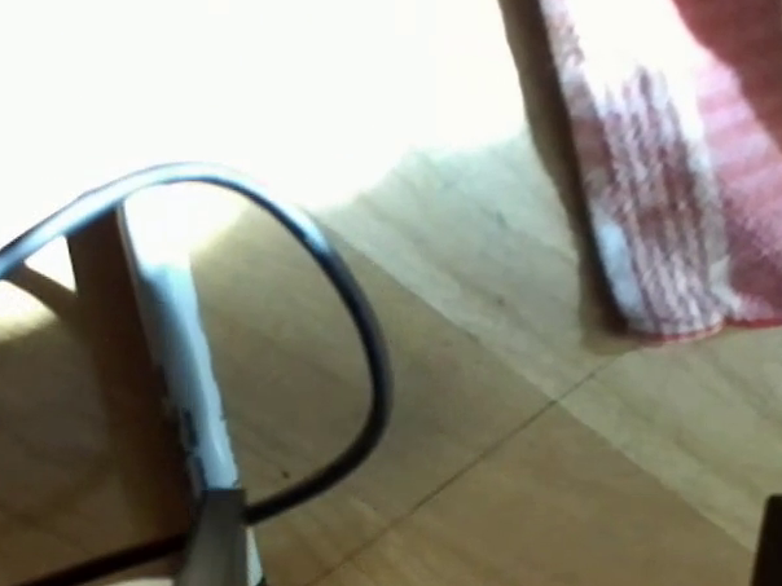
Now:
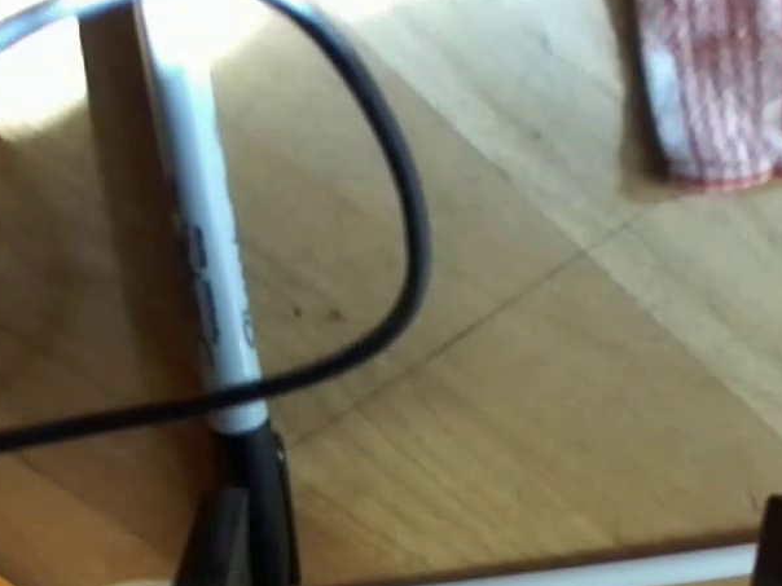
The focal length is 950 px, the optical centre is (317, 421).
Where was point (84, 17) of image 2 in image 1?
[71, 234]
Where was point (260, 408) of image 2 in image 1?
[254, 564]
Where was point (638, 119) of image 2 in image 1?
[594, 282]
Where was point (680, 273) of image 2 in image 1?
[647, 415]
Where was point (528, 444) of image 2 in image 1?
[517, 581]
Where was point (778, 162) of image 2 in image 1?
[728, 314]
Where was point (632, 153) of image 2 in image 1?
[591, 311]
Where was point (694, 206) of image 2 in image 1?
[654, 355]
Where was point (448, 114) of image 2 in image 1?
[416, 288]
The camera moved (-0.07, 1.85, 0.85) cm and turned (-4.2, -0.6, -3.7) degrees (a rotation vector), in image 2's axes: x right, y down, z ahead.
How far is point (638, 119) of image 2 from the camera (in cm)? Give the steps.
Same point in image 1: (594, 282)
Lens distortion: small
With the camera's turn undone = (594, 282) rotated by (4.2, 0.6, 3.7) degrees = (619, 228)
Parallax in y = 228 − 119 = 109 px
Pixels from centre = 228 − 421 = -193 px
Depth = (focal length × move down − pixels from centre × move ahead) ÷ parallax = (950 × 1.85 − (-193) × 0.85) ÷ 109 = (1757.5 − (-164.05)) ÷ 109 = 1921.55 ÷ 109 = 17.6 cm
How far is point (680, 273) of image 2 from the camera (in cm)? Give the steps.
Same point in image 1: (647, 415)
Lens distortion: small
With the camera's turn undone = (647, 415) rotated by (4.2, 0.6, 3.7) degrees = (661, 367)
Parallax in y = 367 − 273 = 94 px
Pixels from centre = 367 − 421 = -54 px
Depth = (focal length × move down − pixels from centre × move ahead) ÷ parallax = (950 × 1.85 − (-54) × 0.85) ÷ 94 = (1757.5 − (-45.9)) ÷ 94 = 1803.4 ÷ 94 = 19.2 cm
